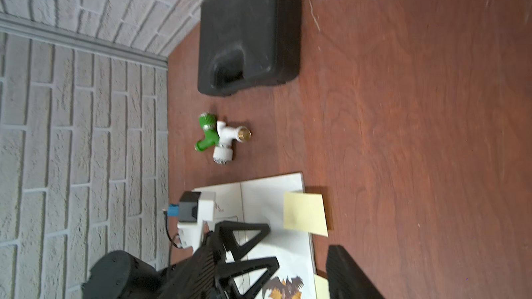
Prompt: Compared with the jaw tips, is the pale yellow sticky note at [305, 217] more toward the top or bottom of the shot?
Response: top

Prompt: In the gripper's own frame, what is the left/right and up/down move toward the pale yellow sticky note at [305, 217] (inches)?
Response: right 1.9, down 6.6

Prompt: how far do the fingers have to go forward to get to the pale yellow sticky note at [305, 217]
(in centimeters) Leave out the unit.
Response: 18.7

